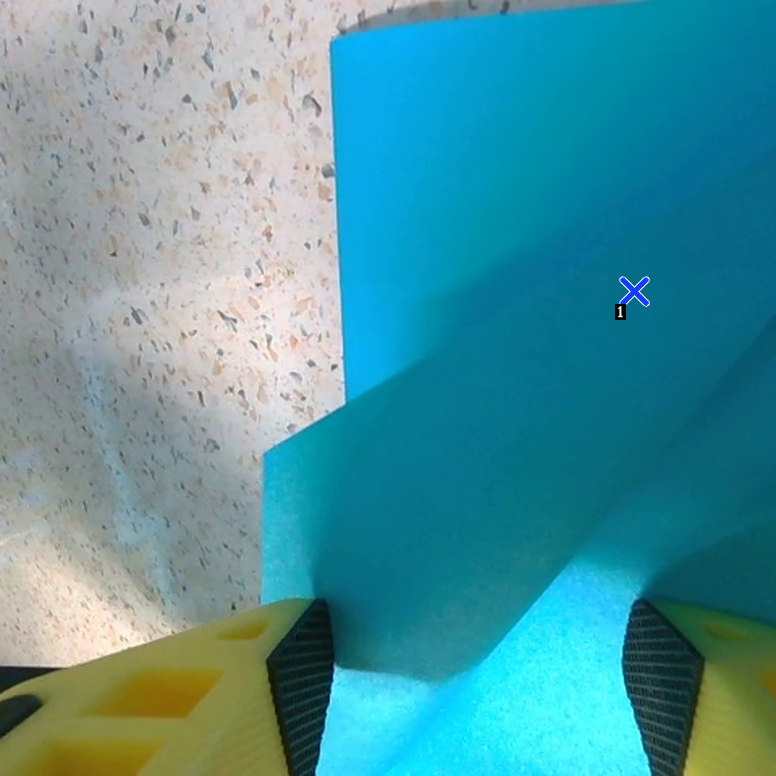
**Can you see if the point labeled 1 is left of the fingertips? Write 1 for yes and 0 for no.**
0

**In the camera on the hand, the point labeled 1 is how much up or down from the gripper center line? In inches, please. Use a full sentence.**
Measured in the wrist cam image, the point labeled 1's vertical distance from the end effector's aim line is 2.0 in up.

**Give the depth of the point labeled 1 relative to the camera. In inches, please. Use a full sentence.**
From the lens, the point labeled 1 is about 2.9 in away.

